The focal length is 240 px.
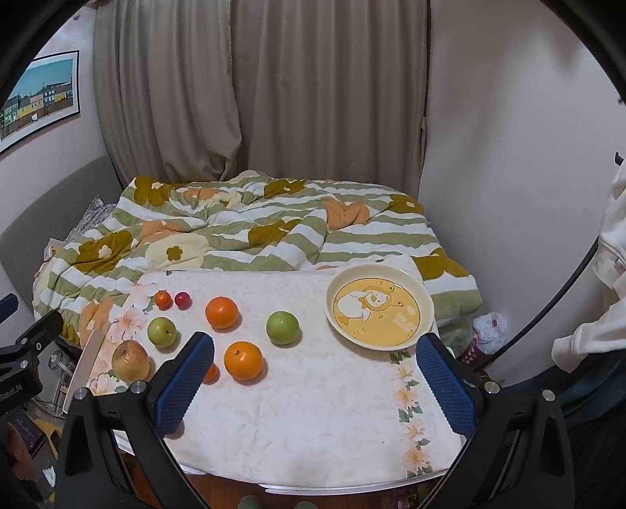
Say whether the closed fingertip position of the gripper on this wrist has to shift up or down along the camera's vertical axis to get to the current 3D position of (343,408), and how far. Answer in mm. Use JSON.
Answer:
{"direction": "down", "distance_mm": 161}

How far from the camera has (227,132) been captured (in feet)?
3.784

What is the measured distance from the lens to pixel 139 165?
4.055 ft

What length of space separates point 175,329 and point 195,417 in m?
0.158

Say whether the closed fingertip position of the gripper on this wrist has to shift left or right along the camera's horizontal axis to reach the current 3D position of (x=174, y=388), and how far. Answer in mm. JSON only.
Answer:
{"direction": "left", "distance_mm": 52}

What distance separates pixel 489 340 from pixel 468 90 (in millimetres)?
1028

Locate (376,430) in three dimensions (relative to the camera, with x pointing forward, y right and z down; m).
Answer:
(0.264, 0.086, 0.222)

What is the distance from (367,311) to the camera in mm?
421

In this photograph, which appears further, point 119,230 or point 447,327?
point 119,230

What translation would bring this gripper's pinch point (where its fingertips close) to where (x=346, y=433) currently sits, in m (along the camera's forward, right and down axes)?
(0.135, 0.043, 0.185)

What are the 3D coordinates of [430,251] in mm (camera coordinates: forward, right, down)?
(821, 434, -59)

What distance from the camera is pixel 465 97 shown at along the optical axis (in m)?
0.702

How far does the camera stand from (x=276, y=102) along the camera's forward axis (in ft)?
3.819

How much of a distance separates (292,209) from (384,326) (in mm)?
805

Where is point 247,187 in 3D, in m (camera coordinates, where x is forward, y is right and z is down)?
(1.224, -0.363, -0.436)

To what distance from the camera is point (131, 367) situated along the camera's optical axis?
26.3 centimetres

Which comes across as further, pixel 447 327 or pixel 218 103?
pixel 218 103

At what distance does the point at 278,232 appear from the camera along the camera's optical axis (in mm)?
886

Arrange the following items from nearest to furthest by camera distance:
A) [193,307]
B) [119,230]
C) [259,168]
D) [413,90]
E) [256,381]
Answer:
[256,381] < [193,307] < [119,230] < [413,90] < [259,168]

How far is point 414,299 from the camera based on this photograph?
0.434 m

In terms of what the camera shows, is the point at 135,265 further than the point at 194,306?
Yes

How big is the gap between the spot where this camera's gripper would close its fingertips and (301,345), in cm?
26.2

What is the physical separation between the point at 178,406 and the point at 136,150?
1799 millimetres

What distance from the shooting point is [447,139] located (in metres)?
0.947

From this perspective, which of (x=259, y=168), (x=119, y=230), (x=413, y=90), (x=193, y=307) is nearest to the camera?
(x=193, y=307)

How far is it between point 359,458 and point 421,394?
0.135m

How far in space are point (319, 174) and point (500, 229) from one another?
113.7 centimetres
